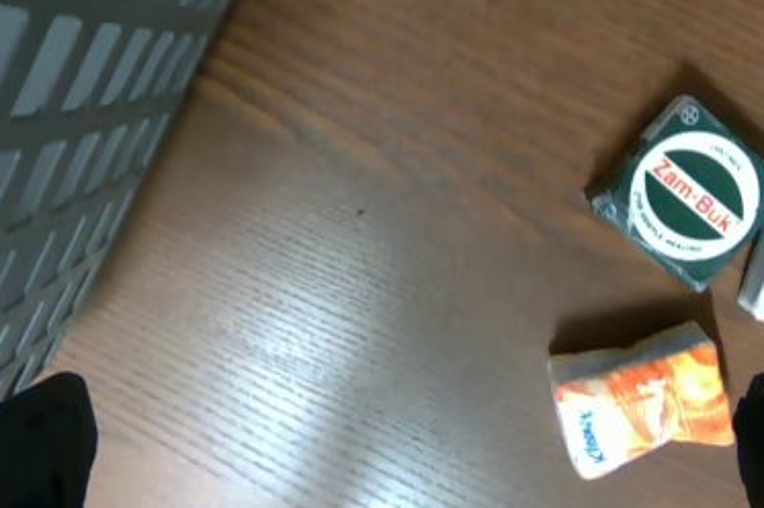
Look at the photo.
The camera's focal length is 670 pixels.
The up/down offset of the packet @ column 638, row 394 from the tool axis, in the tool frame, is 5.5 in down.
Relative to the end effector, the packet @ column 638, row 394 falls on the right.
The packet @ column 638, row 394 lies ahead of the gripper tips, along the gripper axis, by 5.8 in.
